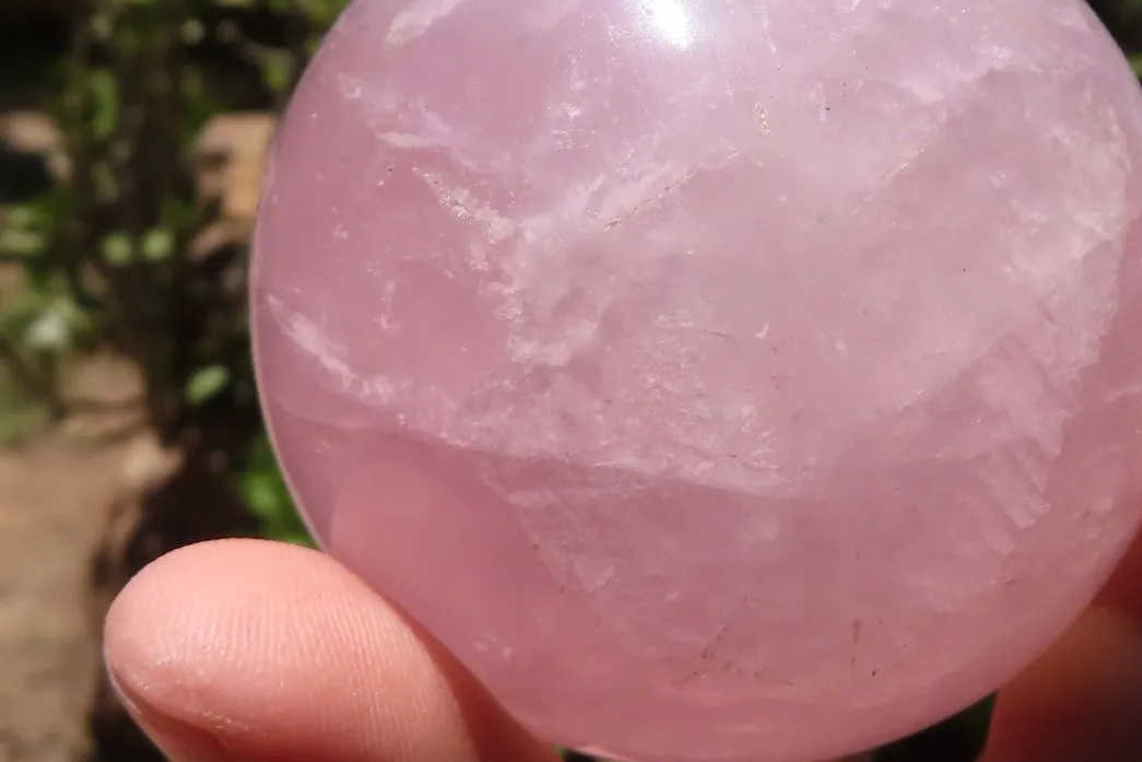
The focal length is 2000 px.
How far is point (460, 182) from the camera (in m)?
0.137
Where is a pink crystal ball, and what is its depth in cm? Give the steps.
Pixel: (722, 301)
Opposite edges: (356, 2), (1095, 591)
Size in the image = sqrt((1095 - 356)**2 + (591 - 2)**2) = 945 px
True size ~ 6.5 cm
Depth = focal length * true size / size in the image = 2000 * 6.5 / 945 = 13.8 cm
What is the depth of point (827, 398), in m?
0.133
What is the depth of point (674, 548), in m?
0.134
